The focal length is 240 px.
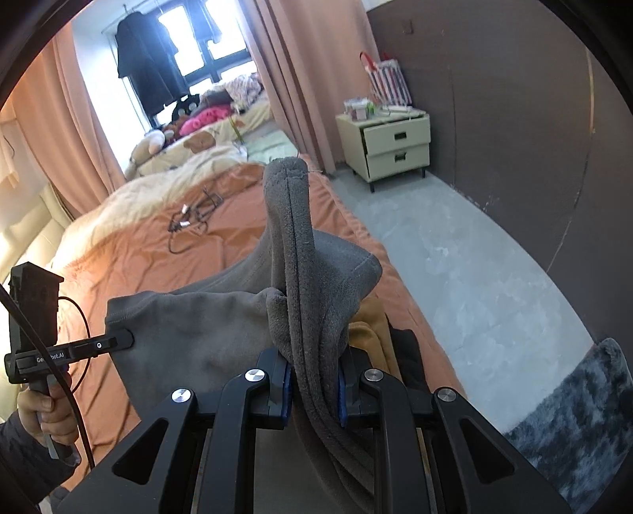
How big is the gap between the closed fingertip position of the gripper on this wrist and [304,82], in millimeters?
1586

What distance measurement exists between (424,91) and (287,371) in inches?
65.44

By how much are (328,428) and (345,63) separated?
174.9 centimetres

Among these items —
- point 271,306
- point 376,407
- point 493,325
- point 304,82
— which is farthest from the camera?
point 304,82

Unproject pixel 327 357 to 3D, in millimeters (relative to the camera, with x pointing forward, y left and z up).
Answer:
(84, -7, -31)

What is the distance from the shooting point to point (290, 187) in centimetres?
9.0

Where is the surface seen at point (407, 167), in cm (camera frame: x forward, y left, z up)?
(138.1, -62.2, 63.3)

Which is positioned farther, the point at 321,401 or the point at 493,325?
the point at 493,325

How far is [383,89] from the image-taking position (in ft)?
4.00

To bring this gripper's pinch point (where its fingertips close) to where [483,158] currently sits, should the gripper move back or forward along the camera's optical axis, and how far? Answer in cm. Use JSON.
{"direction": "forward", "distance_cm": 85.5}

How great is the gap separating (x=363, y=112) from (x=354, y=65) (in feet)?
1.32

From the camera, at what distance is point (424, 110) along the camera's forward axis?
1.22 m

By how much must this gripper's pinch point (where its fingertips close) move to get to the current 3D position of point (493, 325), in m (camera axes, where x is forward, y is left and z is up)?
(0.574, -0.669, -0.170)

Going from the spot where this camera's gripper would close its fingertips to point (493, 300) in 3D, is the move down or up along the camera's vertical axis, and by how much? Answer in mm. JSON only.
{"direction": "down", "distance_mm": 87}

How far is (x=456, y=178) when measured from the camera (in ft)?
4.20

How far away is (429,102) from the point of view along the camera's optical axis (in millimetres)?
1133

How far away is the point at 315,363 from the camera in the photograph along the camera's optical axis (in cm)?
8.1

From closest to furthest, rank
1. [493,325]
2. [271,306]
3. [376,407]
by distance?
1. [376,407]
2. [271,306]
3. [493,325]

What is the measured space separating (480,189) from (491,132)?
367 mm

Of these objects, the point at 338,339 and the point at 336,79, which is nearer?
the point at 338,339

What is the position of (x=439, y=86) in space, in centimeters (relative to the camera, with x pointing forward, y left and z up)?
(97.2, -73.6, 101.6)

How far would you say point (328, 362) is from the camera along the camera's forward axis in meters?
0.08

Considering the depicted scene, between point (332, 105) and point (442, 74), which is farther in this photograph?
point (332, 105)

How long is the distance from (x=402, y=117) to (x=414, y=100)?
0.898ft

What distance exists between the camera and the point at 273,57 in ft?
3.52

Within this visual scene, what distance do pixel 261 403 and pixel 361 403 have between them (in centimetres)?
3.2

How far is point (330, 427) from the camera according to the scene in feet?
0.27
